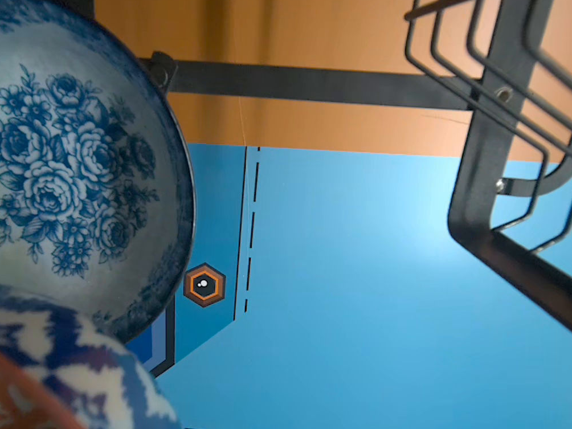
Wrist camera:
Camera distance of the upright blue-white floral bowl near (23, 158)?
5.9 inches.

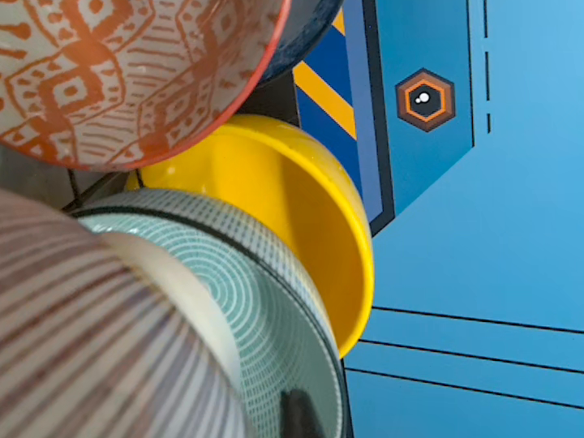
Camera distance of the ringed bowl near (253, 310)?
6.7 inches.

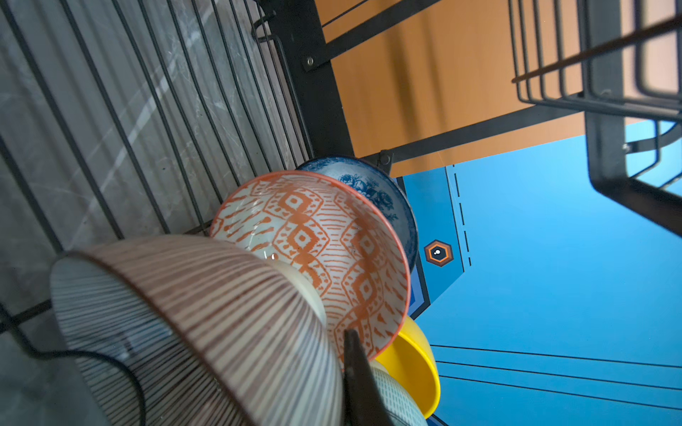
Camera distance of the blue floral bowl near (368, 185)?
8.1 inches.

